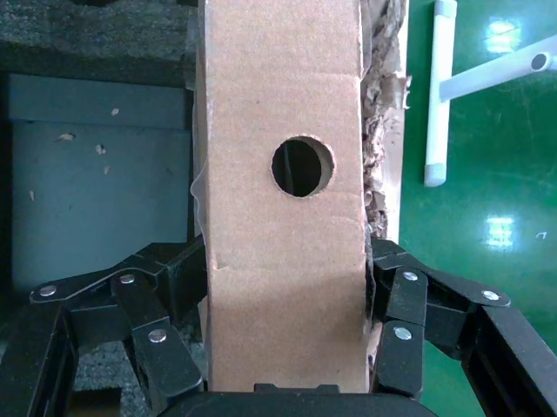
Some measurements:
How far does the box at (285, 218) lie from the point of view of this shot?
0.120 m.
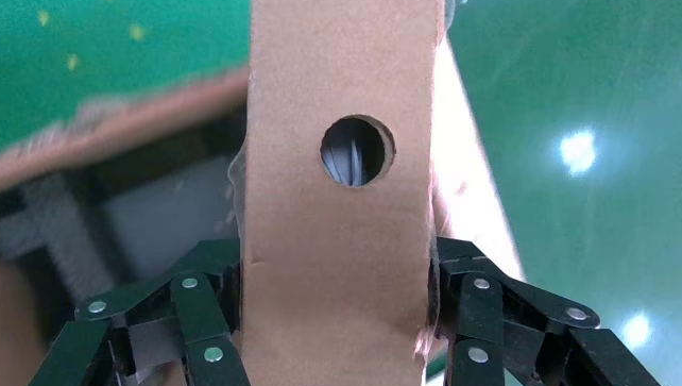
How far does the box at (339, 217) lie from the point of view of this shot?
0.121 m.
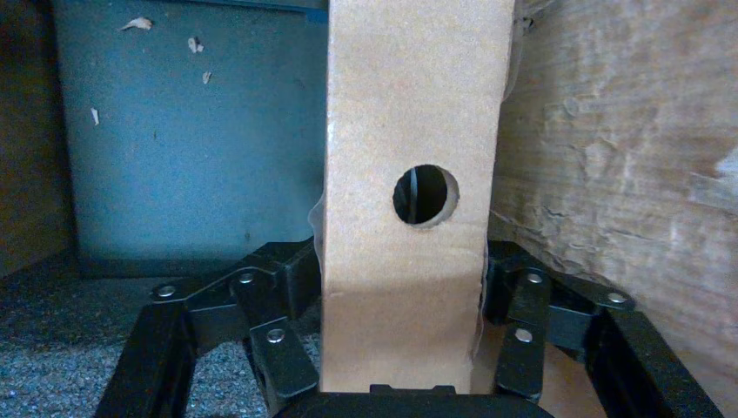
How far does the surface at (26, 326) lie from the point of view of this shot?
0.185 m.
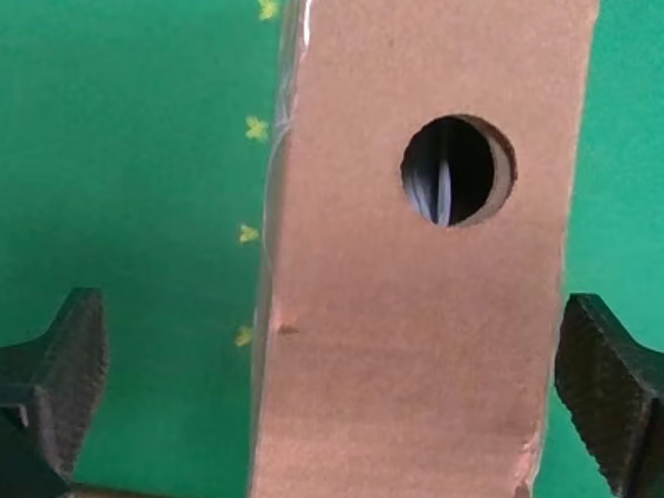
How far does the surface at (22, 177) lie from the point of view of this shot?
0.373 m.
